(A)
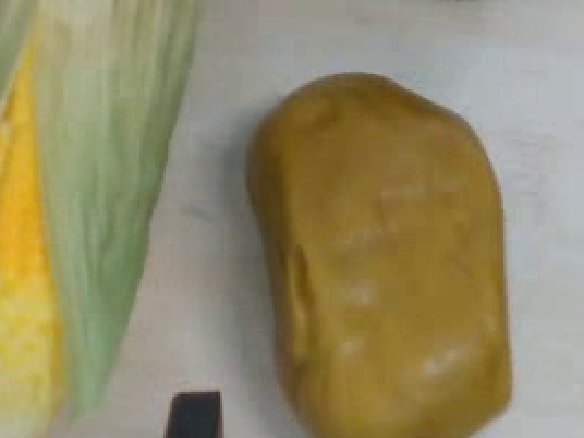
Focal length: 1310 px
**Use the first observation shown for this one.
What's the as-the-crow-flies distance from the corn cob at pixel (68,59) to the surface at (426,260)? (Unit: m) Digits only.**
0.092

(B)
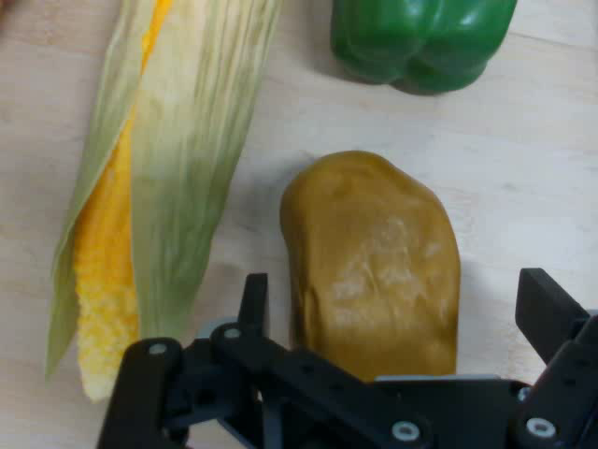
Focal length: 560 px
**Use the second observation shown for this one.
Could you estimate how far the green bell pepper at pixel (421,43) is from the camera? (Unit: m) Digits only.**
0.191

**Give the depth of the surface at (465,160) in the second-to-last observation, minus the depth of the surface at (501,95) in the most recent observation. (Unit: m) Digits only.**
0.056

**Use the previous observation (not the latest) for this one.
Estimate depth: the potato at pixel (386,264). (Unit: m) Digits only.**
0.284

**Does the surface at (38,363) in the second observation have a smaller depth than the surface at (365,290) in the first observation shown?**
Yep

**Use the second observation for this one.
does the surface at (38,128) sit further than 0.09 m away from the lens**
Yep

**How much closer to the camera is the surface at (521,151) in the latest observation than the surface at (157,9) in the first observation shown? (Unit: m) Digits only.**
0.079

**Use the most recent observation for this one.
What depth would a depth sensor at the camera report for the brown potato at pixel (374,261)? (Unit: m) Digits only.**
0.172

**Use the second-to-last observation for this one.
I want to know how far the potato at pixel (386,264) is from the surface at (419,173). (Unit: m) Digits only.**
0.023

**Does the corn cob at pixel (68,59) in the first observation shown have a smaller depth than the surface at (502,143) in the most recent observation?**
Nope

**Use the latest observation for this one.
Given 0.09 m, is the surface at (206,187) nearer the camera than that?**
Nope

